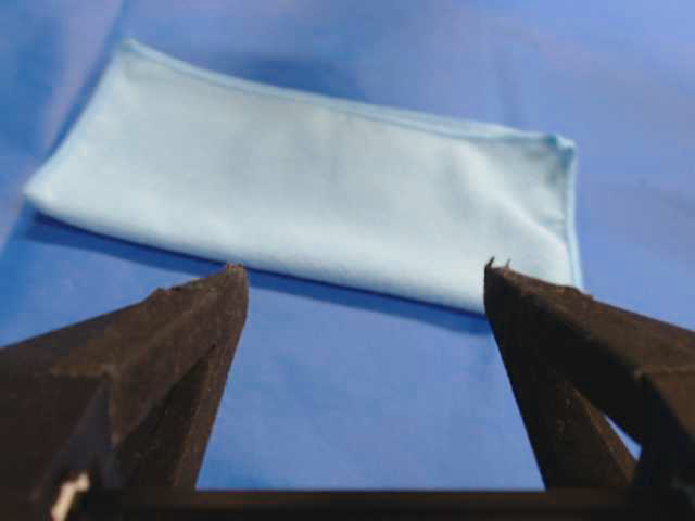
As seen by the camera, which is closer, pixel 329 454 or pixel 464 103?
pixel 329 454

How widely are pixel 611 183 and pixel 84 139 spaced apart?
33.2 cm

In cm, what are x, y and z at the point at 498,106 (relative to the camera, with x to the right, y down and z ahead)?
(11.4, -10.4, 48.1)

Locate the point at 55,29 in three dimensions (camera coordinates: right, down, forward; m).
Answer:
(-0.192, -0.155, 0.472)

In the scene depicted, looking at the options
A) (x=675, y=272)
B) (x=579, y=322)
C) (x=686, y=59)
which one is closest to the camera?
(x=579, y=322)

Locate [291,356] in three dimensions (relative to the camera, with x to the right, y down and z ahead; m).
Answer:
(-0.021, 0.049, 0.339)

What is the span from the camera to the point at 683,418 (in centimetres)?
8.7

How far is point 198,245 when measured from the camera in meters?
0.373

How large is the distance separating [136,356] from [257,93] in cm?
37.5

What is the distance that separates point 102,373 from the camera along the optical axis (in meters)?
0.093

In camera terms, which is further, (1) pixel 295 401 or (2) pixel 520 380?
(1) pixel 295 401

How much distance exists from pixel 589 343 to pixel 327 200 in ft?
0.973

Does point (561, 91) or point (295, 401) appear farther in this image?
point (561, 91)

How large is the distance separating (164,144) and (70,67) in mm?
97

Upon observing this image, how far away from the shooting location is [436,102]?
0.476m

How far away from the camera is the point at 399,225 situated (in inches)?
15.32

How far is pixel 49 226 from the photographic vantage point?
37.3cm

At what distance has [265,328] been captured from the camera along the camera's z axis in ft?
1.135

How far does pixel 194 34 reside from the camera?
488mm

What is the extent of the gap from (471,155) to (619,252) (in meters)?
0.105

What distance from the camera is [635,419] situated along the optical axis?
93 millimetres

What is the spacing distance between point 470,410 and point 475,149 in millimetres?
173

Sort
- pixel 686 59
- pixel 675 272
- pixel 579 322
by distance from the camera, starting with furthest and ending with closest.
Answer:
pixel 686 59
pixel 675 272
pixel 579 322
